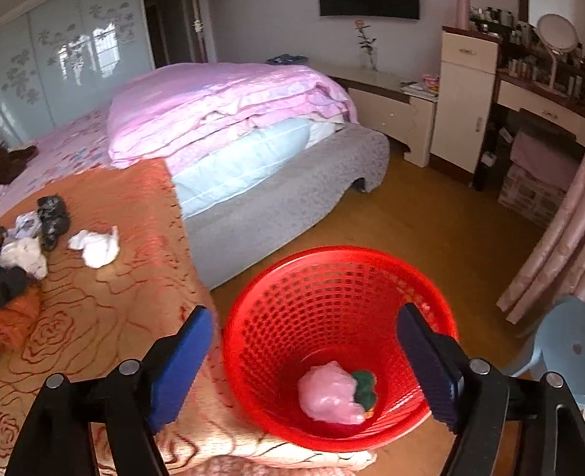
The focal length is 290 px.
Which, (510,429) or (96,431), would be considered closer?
(96,431)

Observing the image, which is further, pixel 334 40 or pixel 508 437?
pixel 334 40

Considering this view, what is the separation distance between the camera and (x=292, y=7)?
2.001m

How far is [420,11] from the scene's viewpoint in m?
1.208

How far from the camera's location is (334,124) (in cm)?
110.1

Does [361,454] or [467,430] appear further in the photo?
[361,454]

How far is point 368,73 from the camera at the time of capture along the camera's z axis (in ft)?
5.471

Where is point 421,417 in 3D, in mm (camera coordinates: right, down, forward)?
(92, 130, 164)

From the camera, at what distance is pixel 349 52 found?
1853 millimetres

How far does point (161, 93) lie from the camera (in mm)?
900

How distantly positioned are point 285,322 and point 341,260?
0.101m

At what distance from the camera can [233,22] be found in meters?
2.846

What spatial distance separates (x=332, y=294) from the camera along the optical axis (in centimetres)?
33.0

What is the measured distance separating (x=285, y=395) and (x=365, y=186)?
1.029m

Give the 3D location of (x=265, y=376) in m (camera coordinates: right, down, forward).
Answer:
(-0.031, 0.150, 0.287)

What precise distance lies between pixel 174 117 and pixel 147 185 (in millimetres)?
486

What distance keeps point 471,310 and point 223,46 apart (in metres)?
4.148

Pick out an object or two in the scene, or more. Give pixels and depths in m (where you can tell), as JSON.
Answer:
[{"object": "pink crumpled bag", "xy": [330, 392], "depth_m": 0.264}, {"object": "green scrap", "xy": [366, 389]}, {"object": "bed", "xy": [233, 115], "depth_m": 0.827}]
